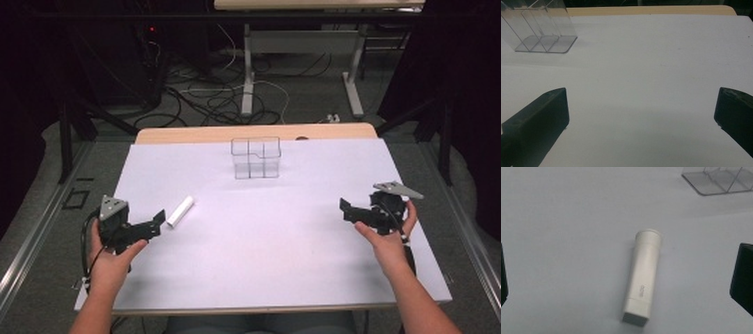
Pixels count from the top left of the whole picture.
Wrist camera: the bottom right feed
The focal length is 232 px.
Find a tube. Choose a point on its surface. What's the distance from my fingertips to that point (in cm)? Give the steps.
Where the fingertips would meet: pixel (624, 262), depth ≈ 11.2 cm
Tube: pixel (642, 277), depth ≈ 18.6 cm
Ahead = object depth − fingertip depth = 18.6 − 11.2 = 7.4 cm
Right of the fingertips ≈ 2.1 cm
Down from the fingertips ≈ 1.6 cm
Total distance = √(ahead² + right² + down²) = √(7.4² + 2.1² + 1.6²) = 7.9 cm
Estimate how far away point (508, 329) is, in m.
0.165
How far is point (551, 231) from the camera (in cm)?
23.6
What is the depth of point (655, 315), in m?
0.186
